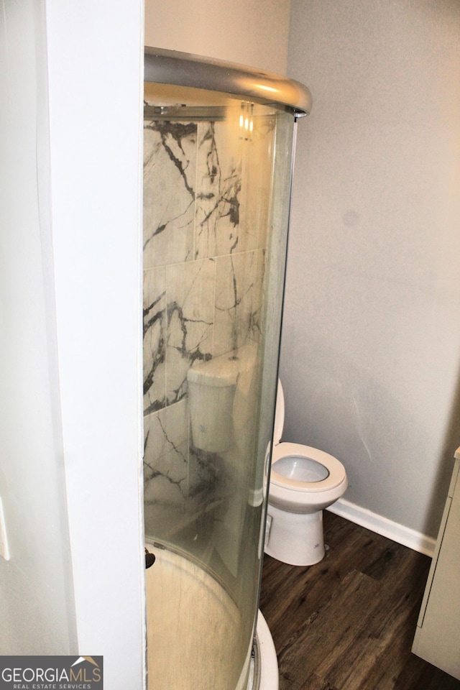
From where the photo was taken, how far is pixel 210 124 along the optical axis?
3.03 feet

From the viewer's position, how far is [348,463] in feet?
8.75

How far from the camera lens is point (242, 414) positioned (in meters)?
1.20

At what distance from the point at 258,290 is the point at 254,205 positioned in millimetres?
173

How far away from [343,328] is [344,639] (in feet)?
4.14

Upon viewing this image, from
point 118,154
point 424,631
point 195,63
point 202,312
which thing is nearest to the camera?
point 118,154

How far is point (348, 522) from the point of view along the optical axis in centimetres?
269

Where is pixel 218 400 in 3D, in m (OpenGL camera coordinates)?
(-0.02, -0.11, -1.12)

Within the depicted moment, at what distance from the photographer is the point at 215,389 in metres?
1.10

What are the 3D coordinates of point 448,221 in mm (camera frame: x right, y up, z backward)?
(854, 484, -2164)

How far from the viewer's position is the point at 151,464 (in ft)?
3.34

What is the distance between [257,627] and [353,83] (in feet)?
6.85

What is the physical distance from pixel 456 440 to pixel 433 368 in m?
0.31

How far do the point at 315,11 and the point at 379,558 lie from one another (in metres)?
2.35

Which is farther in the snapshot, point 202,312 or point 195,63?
point 202,312

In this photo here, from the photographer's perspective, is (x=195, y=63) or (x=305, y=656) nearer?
(x=195, y=63)

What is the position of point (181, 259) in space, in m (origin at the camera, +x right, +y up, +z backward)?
(-0.08, 0.15, -0.94)

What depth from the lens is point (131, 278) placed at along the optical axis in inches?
26.0

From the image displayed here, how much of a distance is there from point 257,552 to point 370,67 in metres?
1.90

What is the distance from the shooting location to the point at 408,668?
1.89m

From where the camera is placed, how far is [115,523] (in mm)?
732

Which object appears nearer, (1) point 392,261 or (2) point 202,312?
(2) point 202,312

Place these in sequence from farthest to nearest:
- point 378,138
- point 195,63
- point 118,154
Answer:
point 378,138, point 195,63, point 118,154
